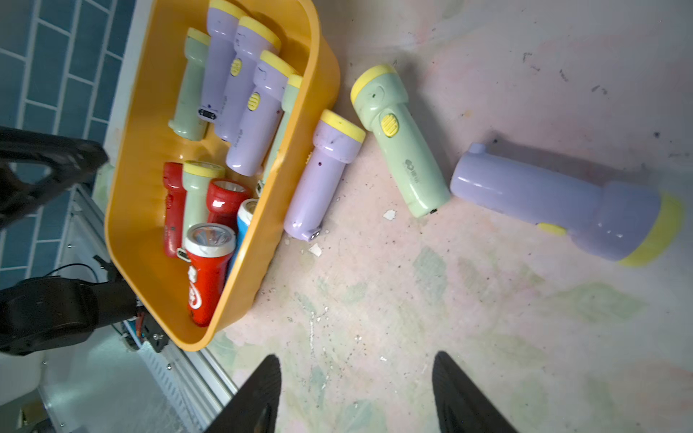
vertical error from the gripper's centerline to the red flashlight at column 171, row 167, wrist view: 0.010 m up
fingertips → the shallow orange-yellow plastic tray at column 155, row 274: 0.359 m
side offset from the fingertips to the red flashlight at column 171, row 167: 0.229 m left
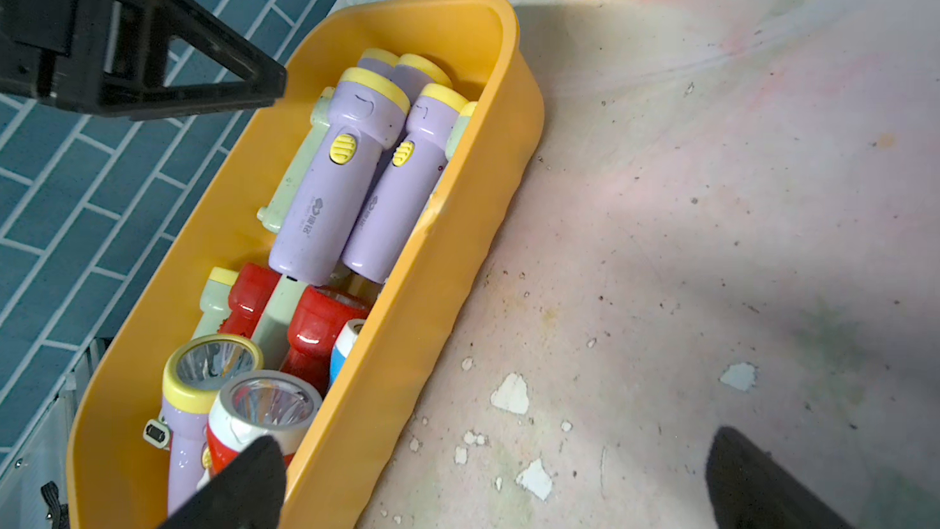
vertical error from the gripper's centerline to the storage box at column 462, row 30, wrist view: 0.057 m up
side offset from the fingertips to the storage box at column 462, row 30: 0.015 m left
